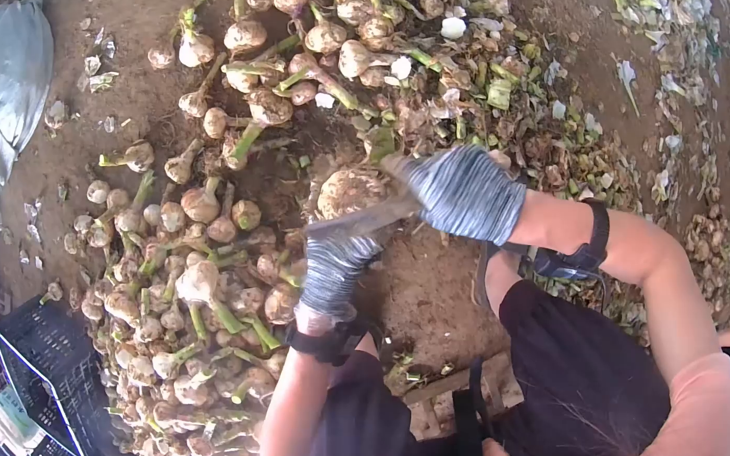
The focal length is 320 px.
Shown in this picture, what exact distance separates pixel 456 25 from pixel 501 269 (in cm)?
39.0

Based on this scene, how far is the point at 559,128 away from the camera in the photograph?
1.536 feet

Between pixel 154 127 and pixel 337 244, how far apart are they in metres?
0.447

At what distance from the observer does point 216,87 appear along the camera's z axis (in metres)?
0.464

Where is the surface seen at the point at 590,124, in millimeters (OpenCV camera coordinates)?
(476, -209, 522)

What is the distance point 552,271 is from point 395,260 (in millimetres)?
285

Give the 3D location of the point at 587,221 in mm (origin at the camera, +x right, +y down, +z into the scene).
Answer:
(216, -5, 255)

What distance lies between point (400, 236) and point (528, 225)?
28.4 centimetres

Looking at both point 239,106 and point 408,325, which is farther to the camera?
point 408,325

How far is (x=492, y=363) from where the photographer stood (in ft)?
1.975

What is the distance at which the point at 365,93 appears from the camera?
46.8cm

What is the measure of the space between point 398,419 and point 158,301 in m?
0.394

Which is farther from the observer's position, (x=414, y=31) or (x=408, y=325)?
(x=408, y=325)

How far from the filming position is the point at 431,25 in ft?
1.454

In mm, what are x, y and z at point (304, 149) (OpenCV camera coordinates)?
(-95, -124, 492)

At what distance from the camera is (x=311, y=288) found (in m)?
0.313

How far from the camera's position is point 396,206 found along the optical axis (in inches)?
11.32

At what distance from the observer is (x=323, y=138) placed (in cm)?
49.6

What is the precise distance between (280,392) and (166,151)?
0.459 meters

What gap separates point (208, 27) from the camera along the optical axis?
433mm

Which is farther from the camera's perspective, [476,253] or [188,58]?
[476,253]
